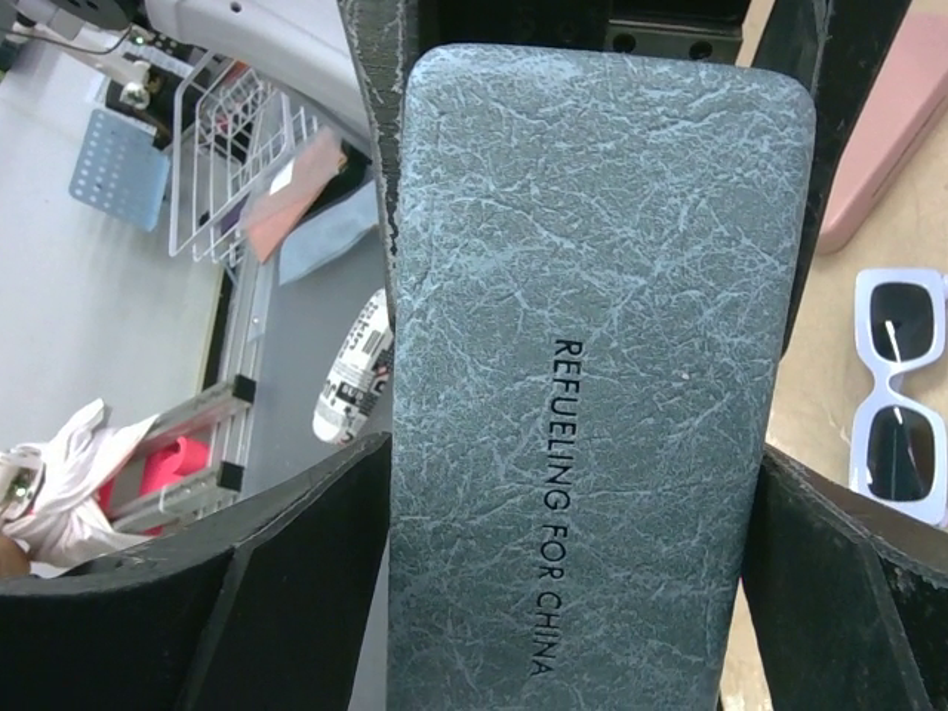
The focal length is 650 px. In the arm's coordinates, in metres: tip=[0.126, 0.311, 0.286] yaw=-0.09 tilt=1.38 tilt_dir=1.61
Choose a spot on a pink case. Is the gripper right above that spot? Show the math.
Pink case: pixel (933, 59)
Going straight down, the gripper lands at: (551, 478)
Offset right in the picture ≈ 0.135 m
Offset up in the picture ≈ 0.307 m
Picture right, in the arm's axes = (cos(yaw), sin(yaw)) = (cos(-0.09), sin(-0.09)) = (0.996, -0.090)
Picture up, in the arm's axes = (-sin(yaw), cos(yaw)) = (0.090, 0.996)
Move = offset right × picture right + offset up × picture up = 0.135 × (0.996, -0.090) + 0.307 × (0.090, 0.996) = (0.162, 0.294) m
New position = tip + move = (0.126, 0.311) + (0.162, 0.294) = (0.288, 0.605) m
Distance to move = √(0.162² + 0.294²) = 0.336 m
Lined up (within 0.02 m)? 0.336 ≥ 0.02, so no
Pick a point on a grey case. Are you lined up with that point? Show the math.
Grey case: pixel (606, 169)
Going straight down, the gripper lands at: (551, 478)
Offset right in the picture ≈ 0.047 m
Offset up in the picture ≈ 0.025 m
Picture right, in the arm's axes = (cos(yaw), sin(yaw)) = (cos(-0.09), sin(-0.09)) = (0.996, -0.090)
Picture up, in the arm's axes = (-sin(yaw), cos(yaw)) = (0.090, 0.996)
Move = offset right × picture right + offset up × picture up = 0.047 × (0.996, -0.090) + 0.025 × (0.090, 0.996) = (0.049, 0.021) m
New position = tip + move = (0.126, 0.311) + (0.049, 0.021) = (0.175, 0.332) m
Distance to move = √(0.049² + 0.021²) = 0.053 m
Lined up (within 0.02 m)? 0.053 ≥ 0.02, so no
